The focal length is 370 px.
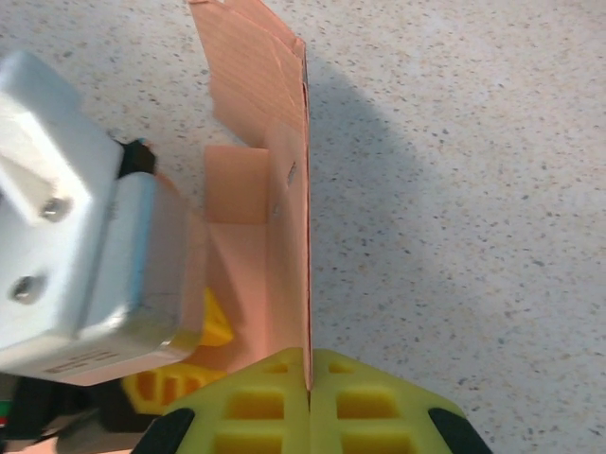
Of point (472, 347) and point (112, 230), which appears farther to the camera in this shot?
point (472, 347)

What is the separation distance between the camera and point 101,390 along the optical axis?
11.8 centimetres

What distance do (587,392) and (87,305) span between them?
27.6 cm

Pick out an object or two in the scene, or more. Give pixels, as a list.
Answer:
- upright box wall (286, 189)

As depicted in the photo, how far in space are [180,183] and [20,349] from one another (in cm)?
16.2

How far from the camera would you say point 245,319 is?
0.20 metres

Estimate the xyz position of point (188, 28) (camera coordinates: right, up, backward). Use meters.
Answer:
(-0.080, 0.140, -0.254)

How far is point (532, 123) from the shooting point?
0.912ft

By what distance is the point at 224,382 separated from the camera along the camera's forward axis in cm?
7.3

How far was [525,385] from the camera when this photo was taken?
218mm

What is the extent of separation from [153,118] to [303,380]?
0.21 m

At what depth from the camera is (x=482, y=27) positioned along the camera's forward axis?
29.9 cm

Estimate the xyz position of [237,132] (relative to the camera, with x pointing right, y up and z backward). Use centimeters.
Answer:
(-4.2, 6.2, -23.3)

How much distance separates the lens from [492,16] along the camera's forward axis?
0.30 meters

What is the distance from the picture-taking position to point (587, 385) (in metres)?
0.22

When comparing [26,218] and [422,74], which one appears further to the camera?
[422,74]

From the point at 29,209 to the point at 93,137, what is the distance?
0.02 meters

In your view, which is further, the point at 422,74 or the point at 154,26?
the point at 422,74
